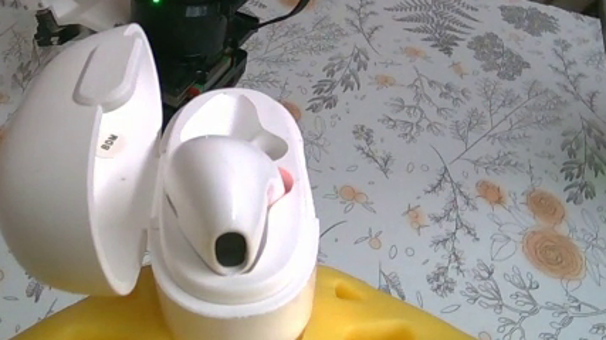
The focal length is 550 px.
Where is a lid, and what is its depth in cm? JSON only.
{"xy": [77, 167], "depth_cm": 5.5}
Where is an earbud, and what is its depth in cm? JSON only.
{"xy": [223, 184], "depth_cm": 5.9}
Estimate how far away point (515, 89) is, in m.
0.494
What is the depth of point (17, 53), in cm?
48.2
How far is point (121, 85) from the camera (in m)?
0.064
